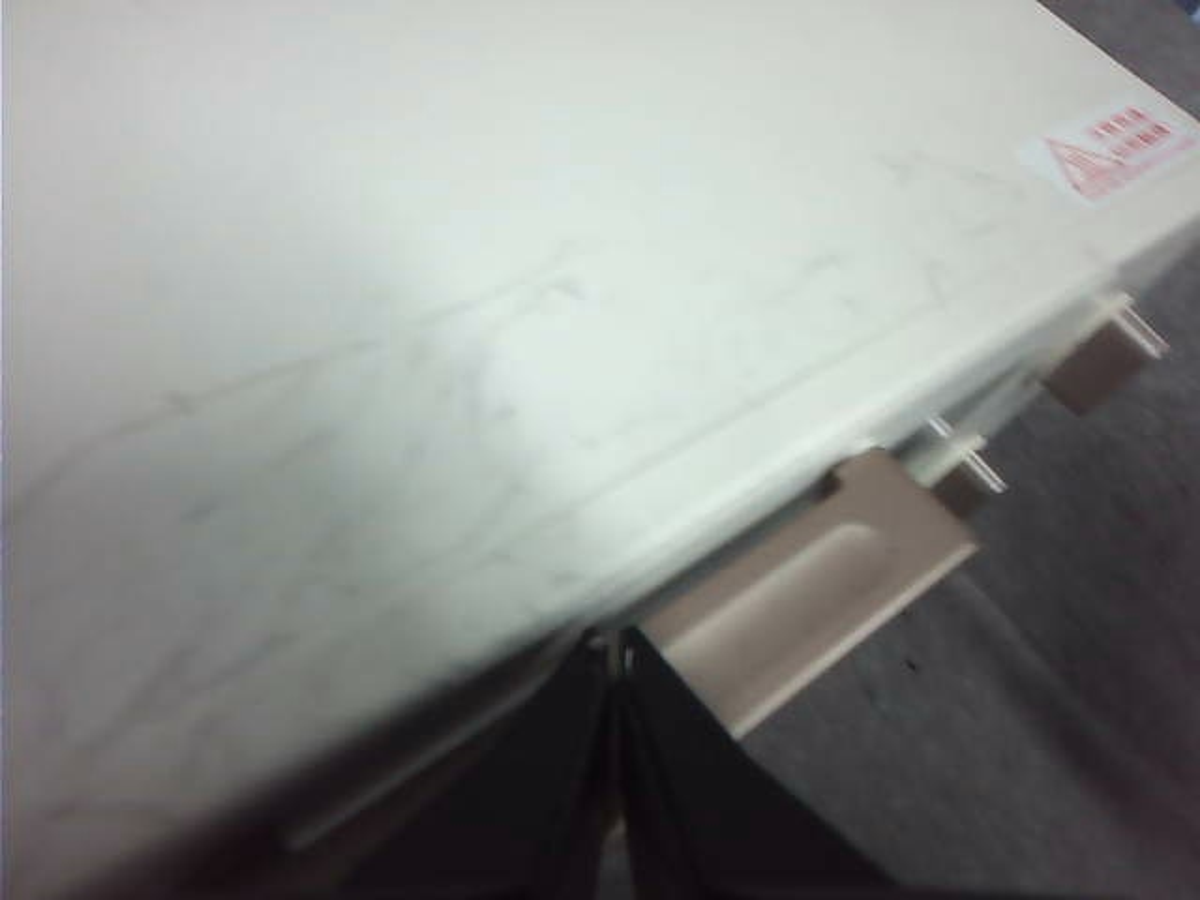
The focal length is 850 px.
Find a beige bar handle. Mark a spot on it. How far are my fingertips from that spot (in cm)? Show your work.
Where the fingertips would meet: at (613, 622), depth ≈ 13.3 cm
Beige bar handle: at (780, 610), depth ≈ 14.0 cm
Forward = object depth - fingertip depth = 14.0 - 13.3 = 0.7 cm
Right of the fingertips ≈ 2.8 cm
Down from the fingertips ≈ -0.1 cm
Total distance = √(forward² + right² + down²) = √(0.7² + 2.8² + (-0.1)²) = 2.9 cm
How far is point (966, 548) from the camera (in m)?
0.154
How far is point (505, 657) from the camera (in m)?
0.118
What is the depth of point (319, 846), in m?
0.119
